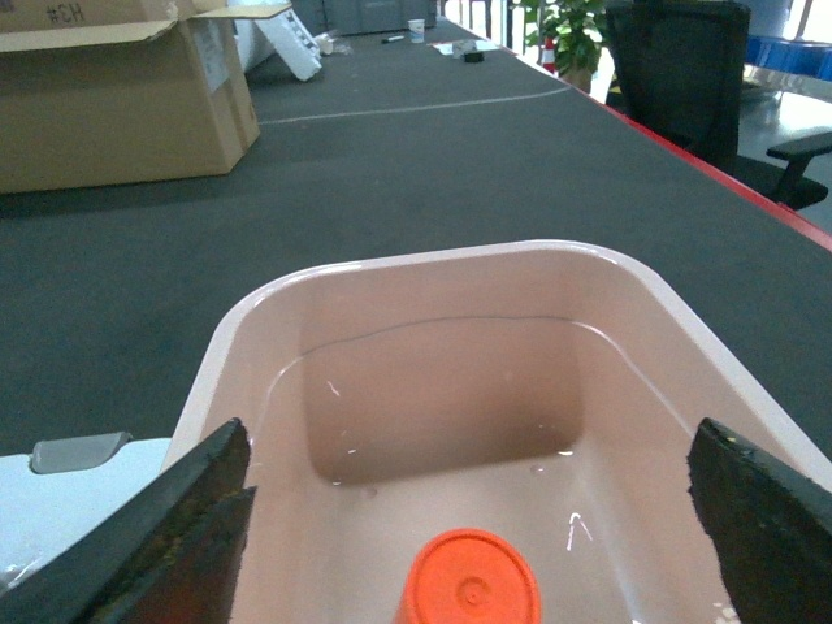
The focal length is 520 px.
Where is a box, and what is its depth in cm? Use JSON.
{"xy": [390, 390], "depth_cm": 34.2}
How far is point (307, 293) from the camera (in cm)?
30.4
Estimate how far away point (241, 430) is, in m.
0.098
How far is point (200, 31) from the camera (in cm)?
84.6
